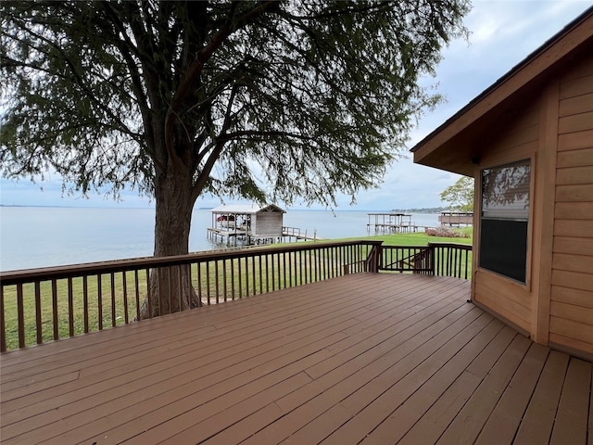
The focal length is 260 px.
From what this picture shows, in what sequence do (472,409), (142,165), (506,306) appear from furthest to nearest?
(142,165) > (506,306) > (472,409)

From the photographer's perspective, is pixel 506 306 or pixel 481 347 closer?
pixel 481 347

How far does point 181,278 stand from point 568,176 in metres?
4.61

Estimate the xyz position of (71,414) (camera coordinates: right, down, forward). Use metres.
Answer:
(-1.42, 1.22, 1.67)

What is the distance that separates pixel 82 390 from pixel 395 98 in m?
4.98

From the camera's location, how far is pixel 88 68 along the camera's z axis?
130 inches

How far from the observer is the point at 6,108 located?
3.45m

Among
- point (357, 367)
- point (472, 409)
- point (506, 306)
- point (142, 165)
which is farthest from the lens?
point (142, 165)

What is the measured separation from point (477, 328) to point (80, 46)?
18.2 feet

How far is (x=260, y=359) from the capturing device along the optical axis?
2.34 metres

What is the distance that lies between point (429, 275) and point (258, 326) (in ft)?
14.5

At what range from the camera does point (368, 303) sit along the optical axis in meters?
3.90

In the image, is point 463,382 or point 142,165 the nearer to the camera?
point 463,382

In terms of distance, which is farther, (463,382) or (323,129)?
(323,129)

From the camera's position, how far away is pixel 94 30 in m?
2.91

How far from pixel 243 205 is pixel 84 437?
87.2ft

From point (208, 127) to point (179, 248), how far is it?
6.82ft

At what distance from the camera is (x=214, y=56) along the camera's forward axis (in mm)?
3635

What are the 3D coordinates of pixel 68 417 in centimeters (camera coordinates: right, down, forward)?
(-143, 122, 164)

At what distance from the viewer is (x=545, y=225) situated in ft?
8.40

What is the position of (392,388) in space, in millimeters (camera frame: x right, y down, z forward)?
(700, 1215, 1925)

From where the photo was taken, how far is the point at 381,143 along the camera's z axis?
15.4 feet

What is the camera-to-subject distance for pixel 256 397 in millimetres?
1835
